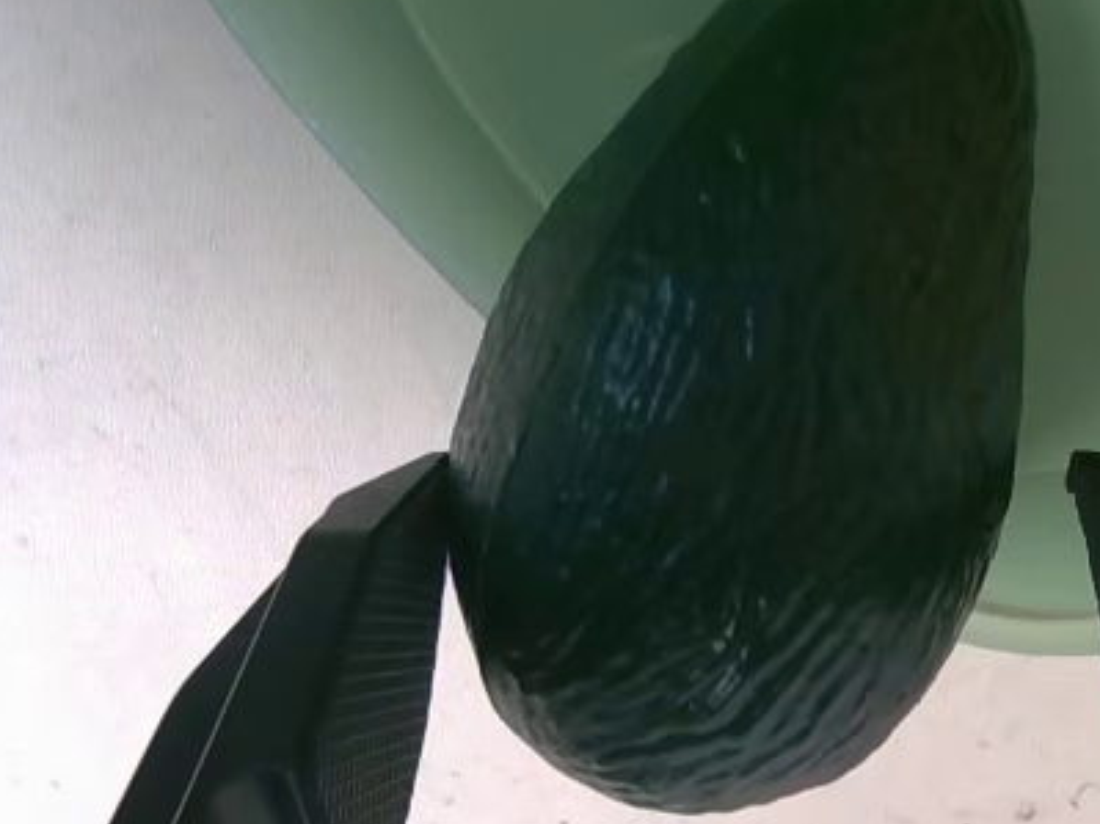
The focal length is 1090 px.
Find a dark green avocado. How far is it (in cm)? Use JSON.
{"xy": [740, 414], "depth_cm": 9.3}
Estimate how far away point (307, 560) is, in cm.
9.7
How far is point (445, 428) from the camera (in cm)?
15.3
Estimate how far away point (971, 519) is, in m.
0.106
